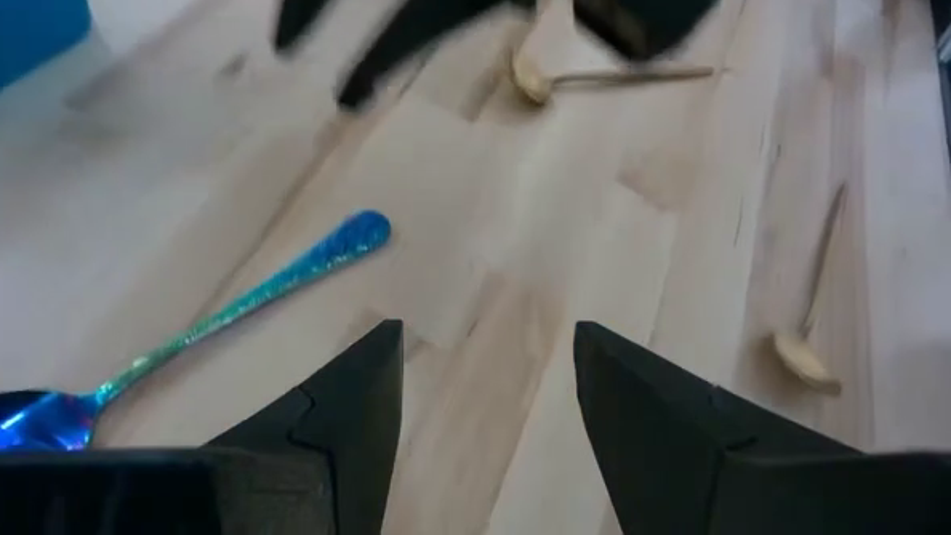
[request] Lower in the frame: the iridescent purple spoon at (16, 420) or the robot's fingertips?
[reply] the iridescent purple spoon at (16, 420)
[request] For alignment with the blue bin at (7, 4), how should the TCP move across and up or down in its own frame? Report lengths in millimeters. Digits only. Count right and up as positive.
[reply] (-200, 80)
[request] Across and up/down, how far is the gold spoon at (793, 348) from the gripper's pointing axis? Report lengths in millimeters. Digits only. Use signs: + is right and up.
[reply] (167, -80)
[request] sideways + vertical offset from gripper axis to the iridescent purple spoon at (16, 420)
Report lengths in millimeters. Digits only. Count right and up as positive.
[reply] (-156, -59)
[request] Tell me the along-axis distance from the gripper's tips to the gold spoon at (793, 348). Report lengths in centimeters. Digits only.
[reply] 13.3
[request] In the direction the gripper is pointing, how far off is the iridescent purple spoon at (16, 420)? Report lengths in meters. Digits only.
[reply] 0.048
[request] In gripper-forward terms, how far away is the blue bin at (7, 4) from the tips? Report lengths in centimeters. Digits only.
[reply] 14.9
